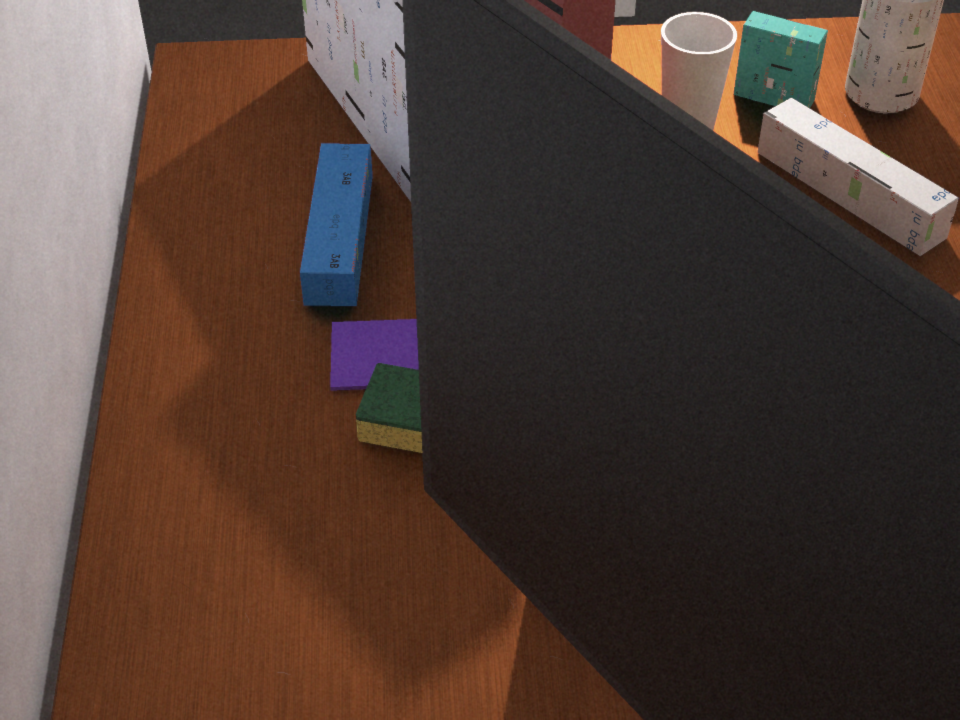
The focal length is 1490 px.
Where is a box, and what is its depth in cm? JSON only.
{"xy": [857, 176], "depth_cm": 128.4}
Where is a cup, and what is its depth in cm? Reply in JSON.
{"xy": [696, 70], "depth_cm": 130.6}
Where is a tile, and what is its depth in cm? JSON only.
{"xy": [370, 350], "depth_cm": 118.7}
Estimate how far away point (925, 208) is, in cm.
124.4
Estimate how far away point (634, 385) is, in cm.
65.3
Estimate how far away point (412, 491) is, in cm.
109.0
